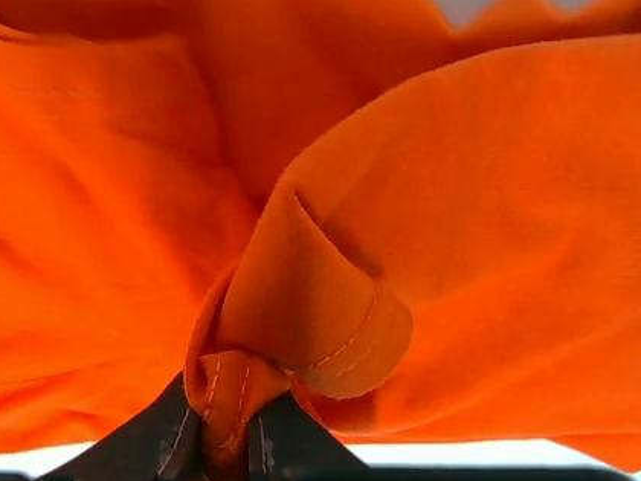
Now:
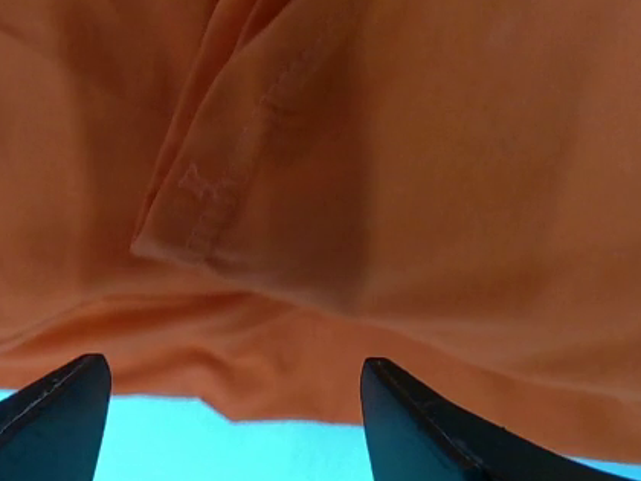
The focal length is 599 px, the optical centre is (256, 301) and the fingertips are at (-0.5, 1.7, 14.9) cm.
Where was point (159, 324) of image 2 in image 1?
[27, 399]
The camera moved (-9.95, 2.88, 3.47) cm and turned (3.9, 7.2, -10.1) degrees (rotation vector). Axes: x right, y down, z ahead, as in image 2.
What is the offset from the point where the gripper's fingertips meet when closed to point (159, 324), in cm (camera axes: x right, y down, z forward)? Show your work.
In image 1: (27, 399)
Lens distortion: small
Without the rotation = (27, 399) rotated by (-3.9, -7.2, 10.1) degrees = (-86, 397)
Parallax in x = -86 − 159 = -245 px
Pixels from centre = -86 − 256 = -342 px
Depth = (focal length × move right − pixels from centre × move ahead) ÷ parallax = (599 × (-9.95) − (-342) × 3.47) ÷ (-245) = (-5960.05 − (-1186.74)) ÷ (-245) = -4773.31 ÷ (-245) = 19.5 cm
Right of the camera = (x − centre x) × depth ÷ focal length = (159 − 256) × 19.5 ÷ 599 = -3.2 cm
Down from the camera = (y − centre y) × depth ÷ focal length = (324 − 301) × 19.5 ÷ 599 = 0.7 cm
Offset = (right, down, depth) − fingertips = (-3.2, 0.7, 19.5) − (-0.5, 1.7, 14.9) = (-2.7, -1.0, 4.6) cm
Between the fingers? no
